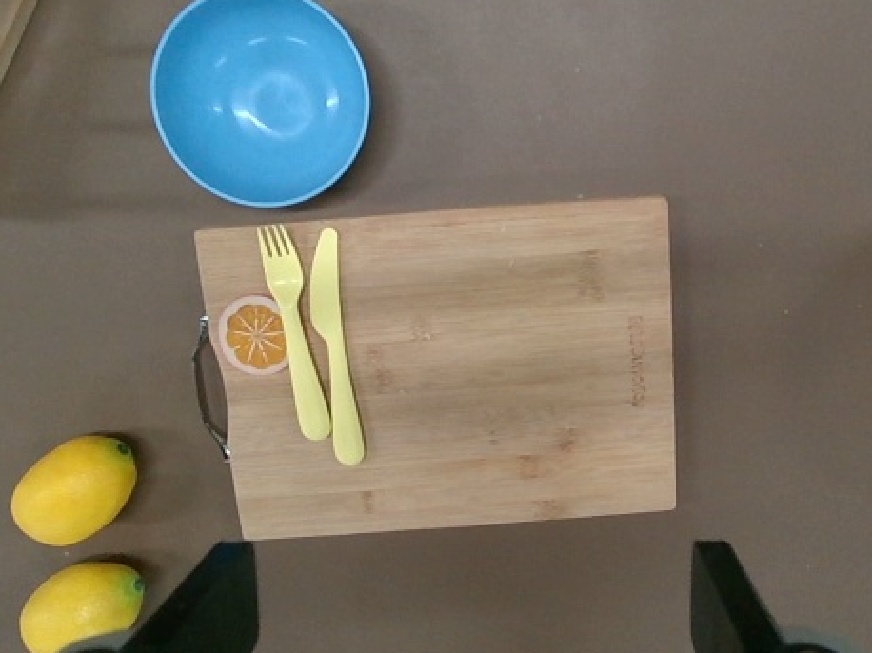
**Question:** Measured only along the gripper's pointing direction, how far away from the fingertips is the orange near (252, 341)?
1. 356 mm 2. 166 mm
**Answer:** 1.

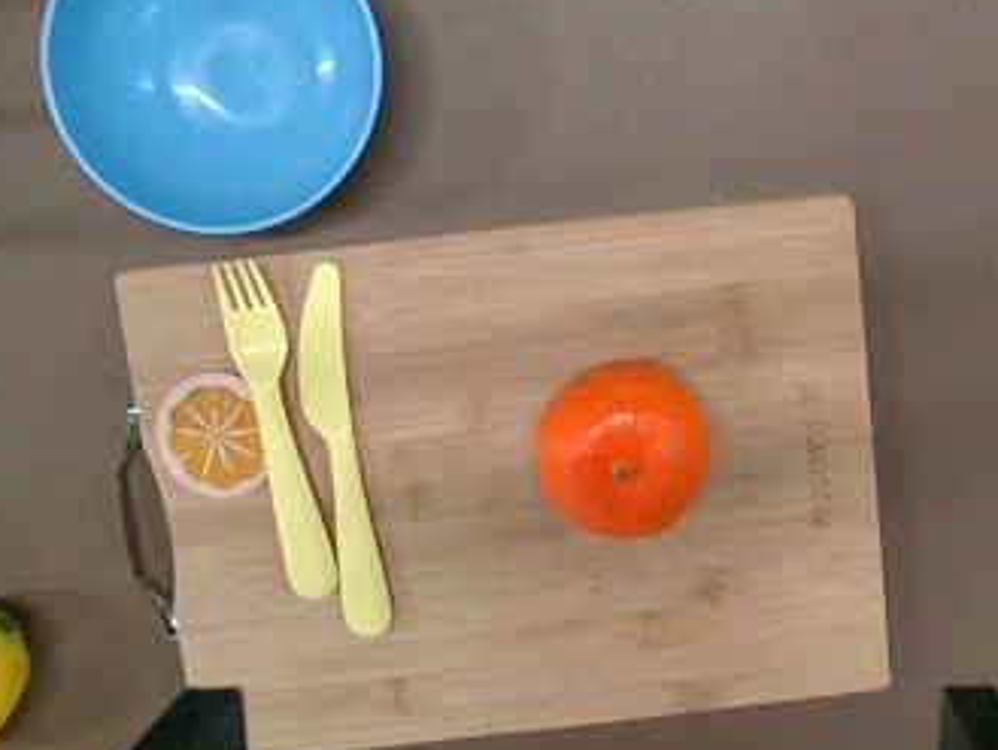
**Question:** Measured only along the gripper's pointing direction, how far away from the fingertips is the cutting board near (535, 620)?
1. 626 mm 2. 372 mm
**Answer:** 2.

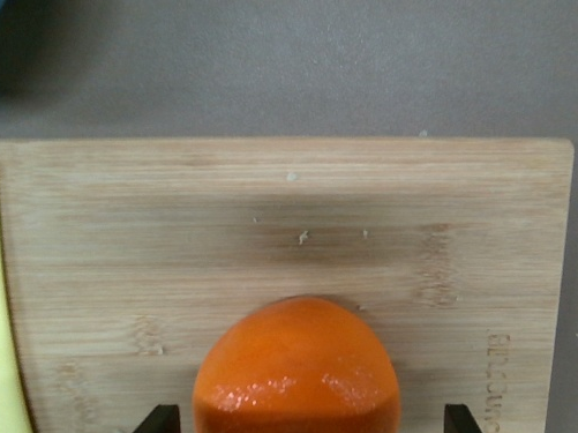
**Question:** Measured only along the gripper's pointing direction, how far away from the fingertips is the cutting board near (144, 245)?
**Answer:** 22 mm

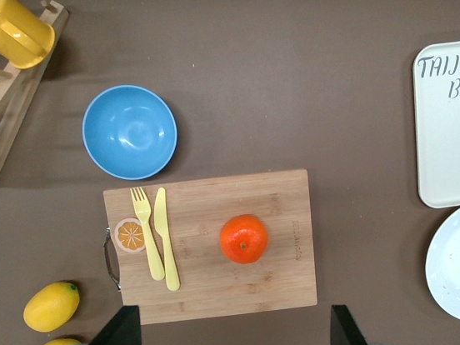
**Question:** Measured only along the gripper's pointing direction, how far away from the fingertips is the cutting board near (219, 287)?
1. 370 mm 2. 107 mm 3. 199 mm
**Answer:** 1.

